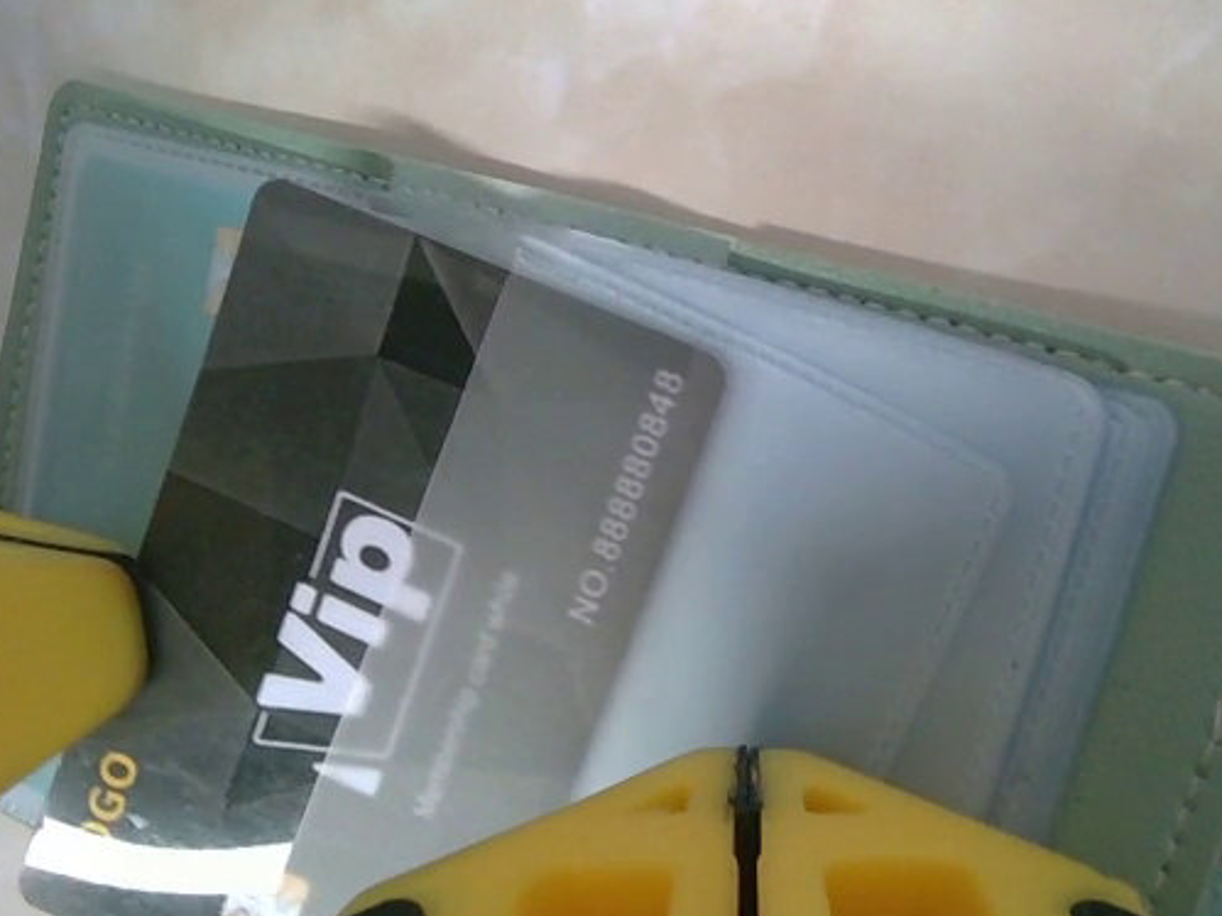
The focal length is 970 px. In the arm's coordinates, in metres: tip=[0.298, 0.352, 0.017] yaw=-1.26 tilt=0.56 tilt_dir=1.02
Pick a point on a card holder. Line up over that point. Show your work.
Card holder: at (1213, 571)
Spot straight below the gripper: (780, 771)
Offset right in the image ≈ 0.040 m
Offset up in the image ≈ 0.024 m
Image right, in the arm's axes = (cos(yaw), sin(yaw)) = (cos(-1.26), sin(-1.26)) = (0.306, -0.952)
Image up, in the arm's axes = (-sin(yaw), cos(yaw)) = (0.952, 0.306)
Move = offset right · image right + offset up · image up = 0.040 · (0.306, -0.952) + 0.024 · (0.952, 0.306) = (0.035, -0.031) m
Goal = tip + move = (0.298, 0.352) + (0.035, -0.031) = (0.333, 0.321) m
Distance to move = √(0.035² + (-0.031)²) = 0.047 m
Lined up before the move (within 0.02 m)? 0.047 ≥ 0.02, so no
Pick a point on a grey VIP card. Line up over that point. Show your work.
Grey VIP card: at (380, 571)
Spot straight below the gripper: (780, 771)
Offset right in the image ≈ -0.038 m
Offset up in the image ≈ 0.022 m
Image right, in the arm's axes = (cos(yaw), sin(yaw)) = (cos(-1.26), sin(-1.26)) = (0.306, -0.952)
Image up, in the arm's axes = (-sin(yaw), cos(yaw)) = (0.952, 0.306)
Move = offset right · image right + offset up · image up = -0.038 · (0.306, -0.952) + 0.022 · (0.952, 0.306) = (0.009, 0.043) m
Goal = tip + move = (0.298, 0.352) + (0.009, 0.043) = (0.307, 0.395) m
Distance to move = √(0.009² + 0.043²) = 0.044 m
Lined up before the move (within 0.02 m)? 0.044 ≥ 0.02, so no
